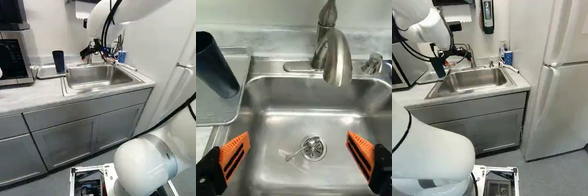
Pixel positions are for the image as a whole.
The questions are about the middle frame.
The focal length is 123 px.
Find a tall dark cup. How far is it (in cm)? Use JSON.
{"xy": [210, 66], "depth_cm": 27.0}
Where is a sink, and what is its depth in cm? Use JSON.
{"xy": [281, 181], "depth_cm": 45.0}
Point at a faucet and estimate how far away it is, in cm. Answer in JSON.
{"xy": [336, 60], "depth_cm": 20.3}
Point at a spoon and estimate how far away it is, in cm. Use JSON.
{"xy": [305, 148], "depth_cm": 50.1}
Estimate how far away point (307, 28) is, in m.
0.43
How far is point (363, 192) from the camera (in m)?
0.42
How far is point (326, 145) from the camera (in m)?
0.51
